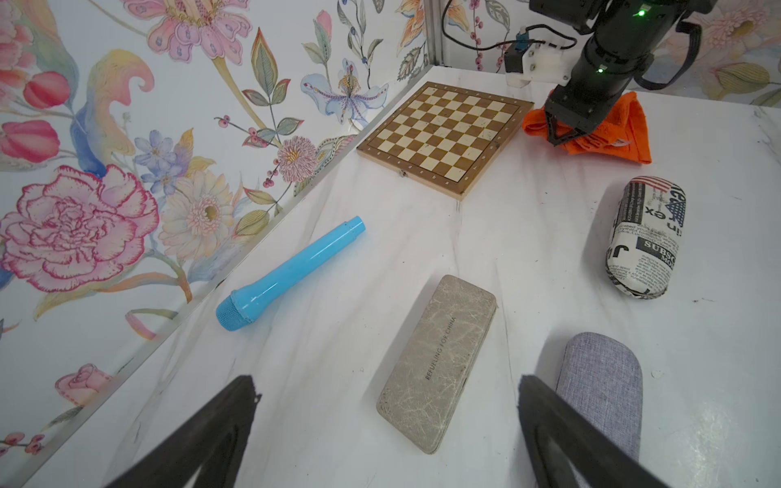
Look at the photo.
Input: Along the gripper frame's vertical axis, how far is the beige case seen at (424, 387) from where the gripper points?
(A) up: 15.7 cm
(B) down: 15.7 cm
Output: (B)
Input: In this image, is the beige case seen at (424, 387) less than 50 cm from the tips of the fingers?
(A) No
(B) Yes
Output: (B)
